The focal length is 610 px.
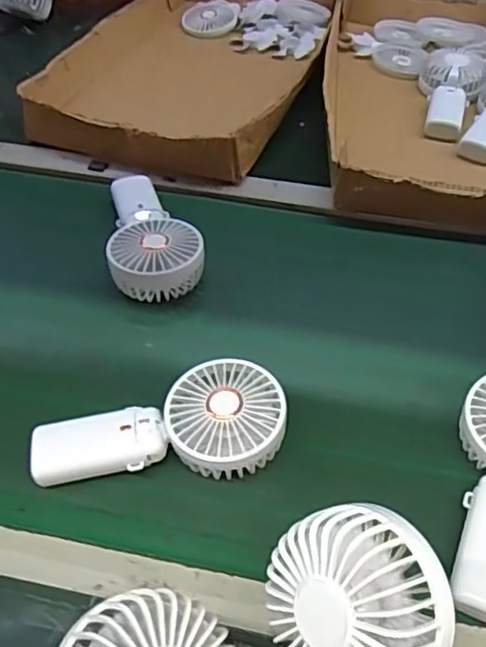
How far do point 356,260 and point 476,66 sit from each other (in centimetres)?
38.4

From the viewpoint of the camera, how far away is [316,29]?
924 mm

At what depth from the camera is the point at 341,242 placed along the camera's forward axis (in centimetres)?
63.9

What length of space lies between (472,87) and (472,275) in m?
0.33

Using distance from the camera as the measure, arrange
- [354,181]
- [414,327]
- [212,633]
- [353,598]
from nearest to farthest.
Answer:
[353,598]
[212,633]
[414,327]
[354,181]

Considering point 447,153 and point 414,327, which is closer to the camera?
point 414,327

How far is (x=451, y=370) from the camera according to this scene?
0.54m

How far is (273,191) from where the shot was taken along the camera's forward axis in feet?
2.25

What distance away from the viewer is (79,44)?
0.85 m

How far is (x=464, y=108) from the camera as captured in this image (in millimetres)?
764

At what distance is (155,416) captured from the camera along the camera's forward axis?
1.498 feet

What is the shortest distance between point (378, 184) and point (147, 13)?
56.2cm

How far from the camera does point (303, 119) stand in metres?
0.79

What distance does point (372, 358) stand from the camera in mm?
549

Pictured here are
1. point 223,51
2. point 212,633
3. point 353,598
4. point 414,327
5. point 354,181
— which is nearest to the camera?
point 353,598

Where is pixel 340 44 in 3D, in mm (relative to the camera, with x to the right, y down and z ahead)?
(145, -418, 901)

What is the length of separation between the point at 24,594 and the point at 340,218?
0.47 metres

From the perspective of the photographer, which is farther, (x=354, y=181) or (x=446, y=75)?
(x=446, y=75)

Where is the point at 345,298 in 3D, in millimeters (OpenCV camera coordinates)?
(100, -24, 589)

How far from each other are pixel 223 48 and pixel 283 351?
57.0 centimetres

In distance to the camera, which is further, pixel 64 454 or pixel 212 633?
pixel 64 454

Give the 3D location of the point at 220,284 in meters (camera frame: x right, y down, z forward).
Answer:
(-0.022, -0.037, 0.591)

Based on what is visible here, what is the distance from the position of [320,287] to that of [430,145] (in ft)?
0.93
